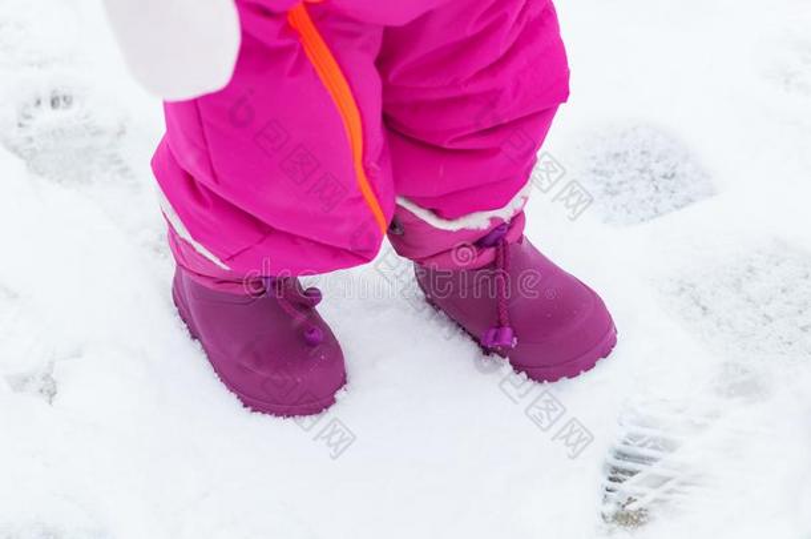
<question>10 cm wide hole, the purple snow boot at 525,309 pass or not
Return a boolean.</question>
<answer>true</answer>
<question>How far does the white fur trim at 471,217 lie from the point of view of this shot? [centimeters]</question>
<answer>The depth is 92.6 cm.</answer>
